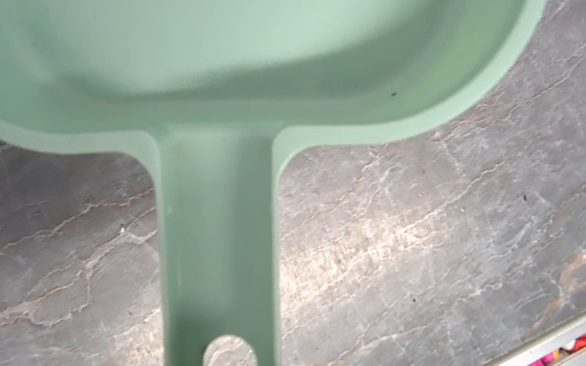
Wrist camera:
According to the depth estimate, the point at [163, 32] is 11.6 cm from the camera.
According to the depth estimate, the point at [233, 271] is 9.6 cm from the camera.
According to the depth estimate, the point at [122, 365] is 20.6 cm from the camera.
